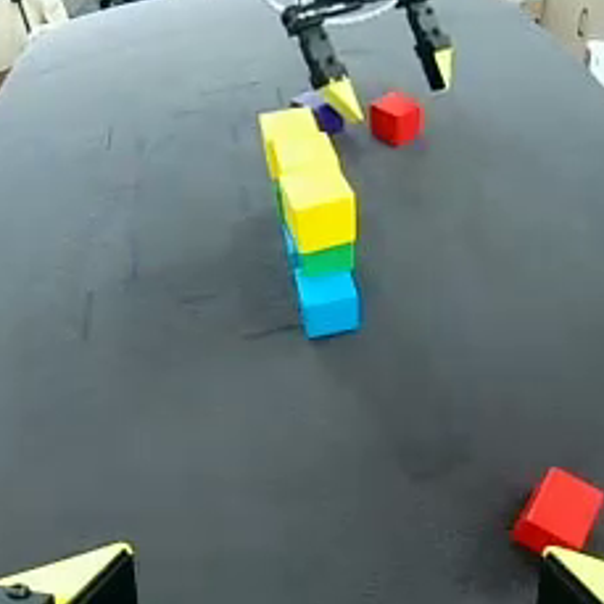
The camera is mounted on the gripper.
(1) Which would a vertical shutter slit moving right-to-left across the frame expose last, the red cube near <563, 510> or the yellow cube near <317, 196>?
Solution: The yellow cube.
(2) Turn this photo 90° to the right: does the red cube near <563, 510> end up below or above the blue cube near <328, 299>?
Solution: Below.
